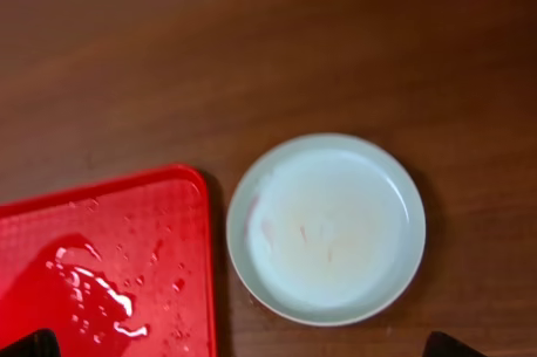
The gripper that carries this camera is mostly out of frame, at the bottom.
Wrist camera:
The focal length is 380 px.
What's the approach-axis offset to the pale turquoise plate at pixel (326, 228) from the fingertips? ~26.5 cm
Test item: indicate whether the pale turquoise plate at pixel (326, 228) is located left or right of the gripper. right
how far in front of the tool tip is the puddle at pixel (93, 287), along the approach ~29.7 cm
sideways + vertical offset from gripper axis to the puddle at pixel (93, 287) left by 17.6 cm and down by 19.9 cm
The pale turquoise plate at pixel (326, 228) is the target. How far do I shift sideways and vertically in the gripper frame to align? right by 8.4 cm and down by 10.4 cm
